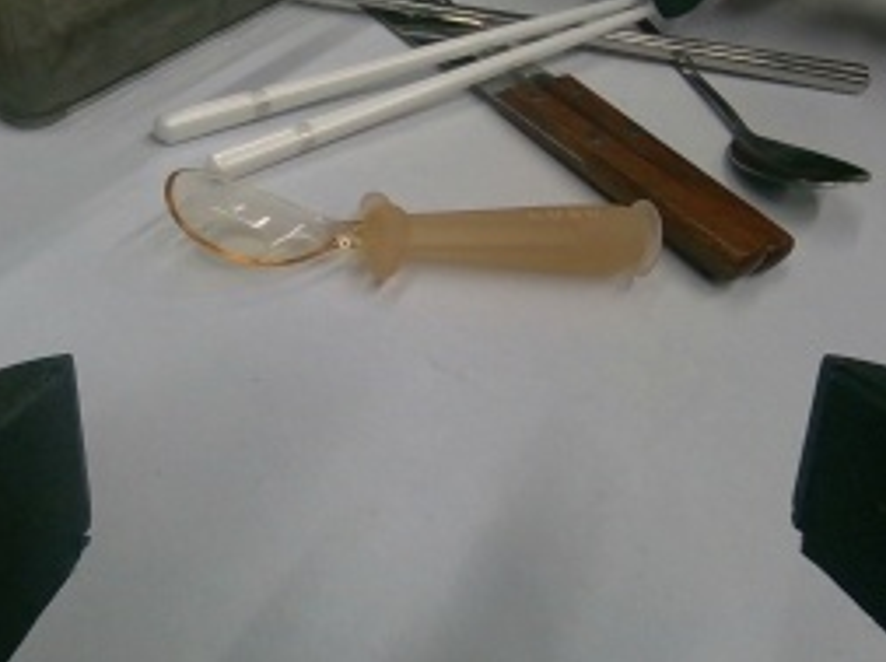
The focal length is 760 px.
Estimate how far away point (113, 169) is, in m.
0.21
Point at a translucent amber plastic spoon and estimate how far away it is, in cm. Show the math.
Location: (597, 239)
Edge pixels: (178, 218), (657, 252)
Apparent span = √((657 − 178)² + (252 − 218)²) = 480 px
Real span ≈ 12.5 cm
Depth = focal length × real span / apparent span = 760 × 12.5 / 480 = 19.8 cm
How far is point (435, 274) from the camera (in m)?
0.20
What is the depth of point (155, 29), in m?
0.23
